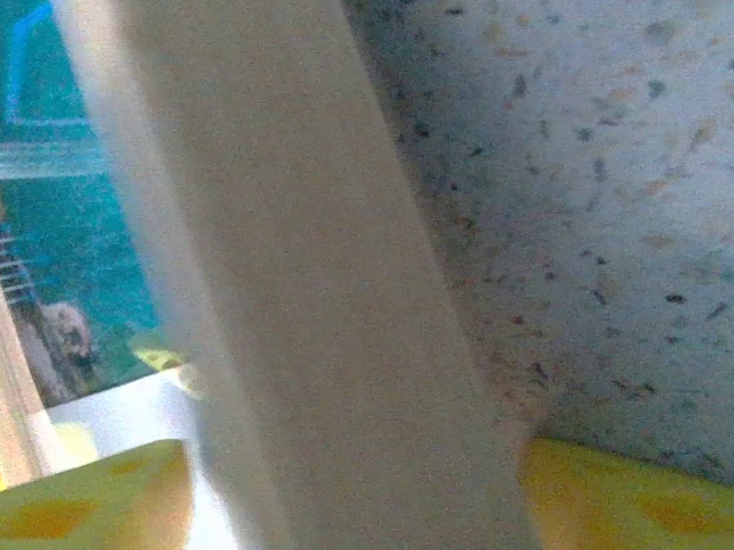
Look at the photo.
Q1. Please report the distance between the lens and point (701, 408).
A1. Approx. 7.3 cm.

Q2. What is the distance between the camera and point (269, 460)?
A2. Approx. 6.0 cm.

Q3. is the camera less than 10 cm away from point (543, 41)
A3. Yep.

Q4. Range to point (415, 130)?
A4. Approx. 9.3 cm.

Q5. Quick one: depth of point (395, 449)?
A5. Approx. 6.5 cm.

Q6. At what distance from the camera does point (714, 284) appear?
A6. Approx. 6.8 cm.

